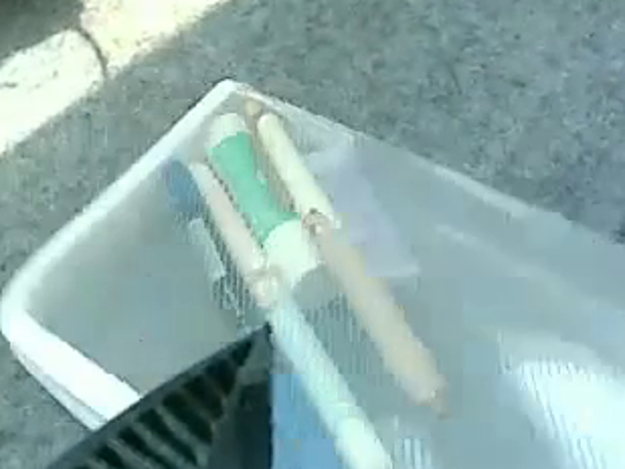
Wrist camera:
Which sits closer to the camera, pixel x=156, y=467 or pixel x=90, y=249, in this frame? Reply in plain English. Pixel x=156, y=467 is the nearer one.
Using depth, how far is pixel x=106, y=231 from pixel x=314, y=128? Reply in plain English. Around 88mm, point to point.
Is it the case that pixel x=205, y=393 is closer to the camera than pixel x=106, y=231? Yep.
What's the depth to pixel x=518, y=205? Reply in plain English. I'd estimate 329mm.
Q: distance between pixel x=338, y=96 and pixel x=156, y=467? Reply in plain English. Somewhere around 263mm.
